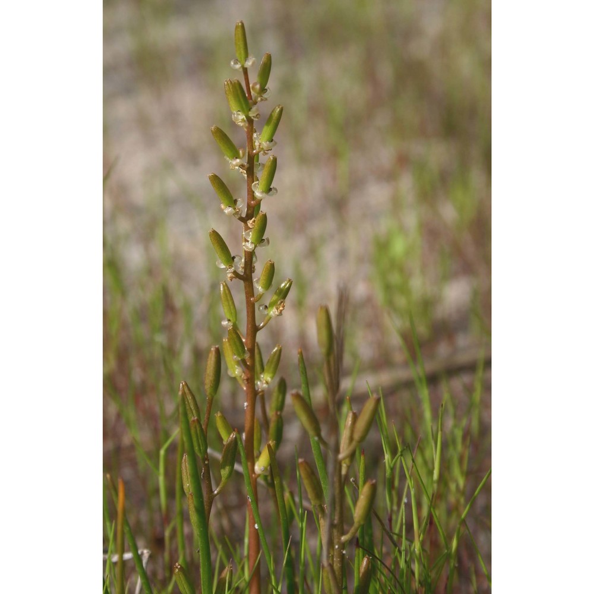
How far does the elongated green fruit seen at (227, 460) lie from the point of view of this shot? -> Around 17.7 centimeters.
Compute the real length of the elongated green fruit seen at (227, 460). -> Around 1.1 centimeters.
Let me know the depth of the green seed pod seen at (347, 439). -> Around 15.9 centimeters.
So how long's the green seed pod seen at (347, 439)? -> Around 1.0 centimeters.
